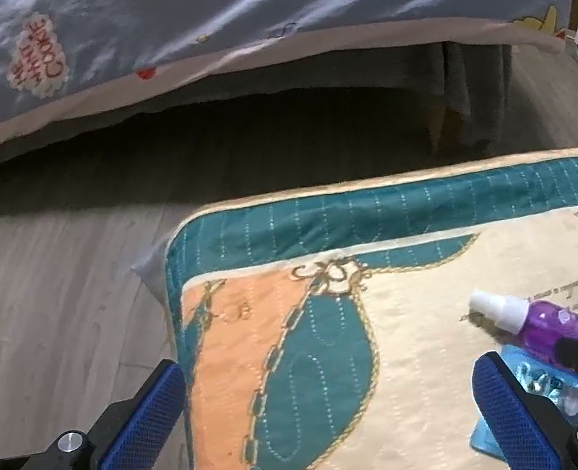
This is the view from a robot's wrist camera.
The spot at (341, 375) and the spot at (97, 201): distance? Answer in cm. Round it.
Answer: 65 centimetres
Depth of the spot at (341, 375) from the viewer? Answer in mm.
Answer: 206 millimetres
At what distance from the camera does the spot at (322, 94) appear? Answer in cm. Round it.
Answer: 78 centimetres
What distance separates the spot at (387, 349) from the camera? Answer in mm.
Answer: 211 millimetres
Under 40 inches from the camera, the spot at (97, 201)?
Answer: Yes
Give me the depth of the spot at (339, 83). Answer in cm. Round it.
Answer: 52 centimetres
